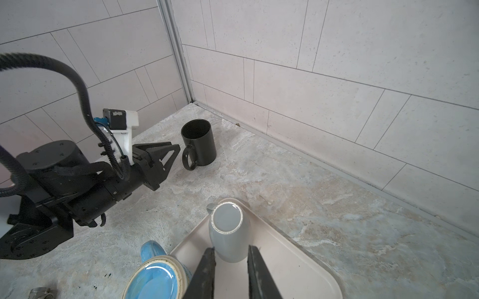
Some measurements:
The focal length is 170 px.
If I'm the end effector, what's the offset to the beige tray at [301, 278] from my fingertips? Answer in a sentence.
Answer: Relative to the jaws and in their own frame, the beige tray is 5.0in right, 8.5in down and 4.4in forward.
How far away from the fingertips is the glossy handle at [188, 152]? Answer in a sentence.
Answer: The gap from the gripper tips to the glossy handle at [188, 152] is around 13.7in.
Distance between end-effector fingertips and the mug at [230, 226]? Tell me briefly.
Answer: Distance from the fingertips to the mug at [230, 226]: 6.8in.
